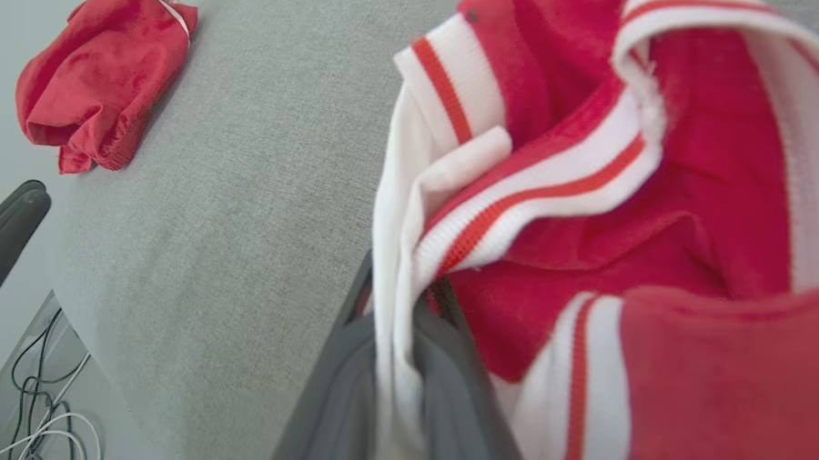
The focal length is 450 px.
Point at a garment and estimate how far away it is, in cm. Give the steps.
Location: (94, 83)
Edge pixels: (49, 45), (154, 103)
Size in pixels = √((154 - 49)² + (103 - 45)²) = 120 px
Physical size ≈ 9.6 cm
Distance = focal length · physical size / size in pixels = 450 · 9.6 / 120 = 36.0 cm
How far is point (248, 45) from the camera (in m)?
0.336
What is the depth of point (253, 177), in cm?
25.5
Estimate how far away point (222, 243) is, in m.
0.249
